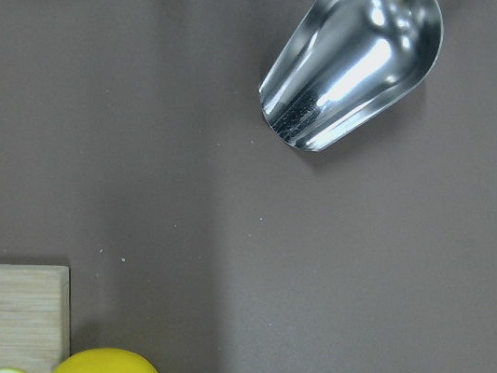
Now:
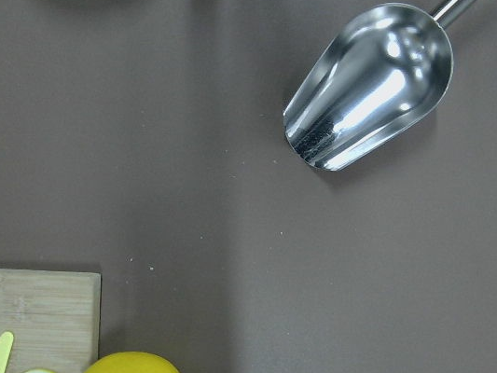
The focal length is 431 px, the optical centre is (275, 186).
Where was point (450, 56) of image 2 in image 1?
[440, 22]
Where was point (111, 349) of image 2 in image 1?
[83, 346]
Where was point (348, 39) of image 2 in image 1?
[328, 6]
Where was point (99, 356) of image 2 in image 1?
[70, 354]
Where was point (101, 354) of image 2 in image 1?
[72, 352]
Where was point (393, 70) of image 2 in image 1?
[378, 39]
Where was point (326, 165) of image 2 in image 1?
[308, 145]
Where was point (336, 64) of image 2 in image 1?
[316, 33]
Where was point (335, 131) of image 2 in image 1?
[316, 107]
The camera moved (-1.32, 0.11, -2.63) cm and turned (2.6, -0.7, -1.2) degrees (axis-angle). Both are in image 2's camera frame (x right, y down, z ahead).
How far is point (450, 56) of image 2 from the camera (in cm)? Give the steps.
In image 1: (440, 22)
Lens distortion: small
With the camera's turn undone = (440, 22) rotated by (-2.6, 0.7, 1.2) degrees = (447, 47)
Parallax in y = 47 − 56 = -9 px, too small to triangulate
Depth by eye ≈ 33.7 cm
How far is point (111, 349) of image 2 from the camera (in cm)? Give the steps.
In image 1: (83, 346)
Lens distortion: small
With the camera's turn undone = (83, 346) rotated by (-2.6, 0.7, 1.2) degrees = (82, 364)
Parallax in x = 82 − 111 = -29 px
Pixels from centre = 82 − 275 = -193 px
Depth = (focal length × move right − pixels from centre × move ahead) / parallax = (431 × (-1.32) − (-193) × (-2.63)) / (-29) = (-568.92 − 507.59) / (-29) = -1076.51 / (-29) = 37.1 cm
